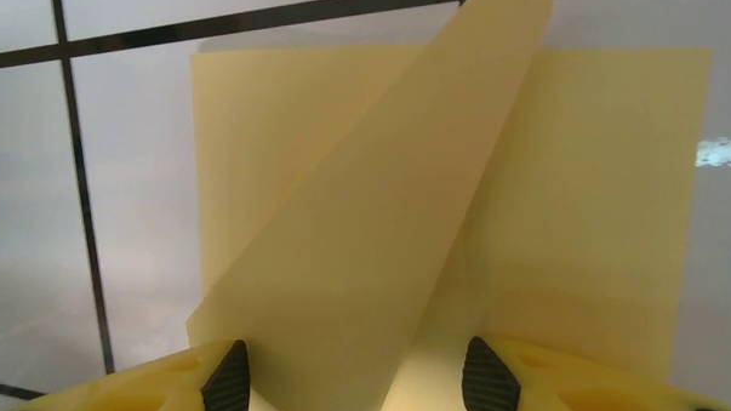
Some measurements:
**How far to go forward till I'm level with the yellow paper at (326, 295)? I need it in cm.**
1.1 centimeters

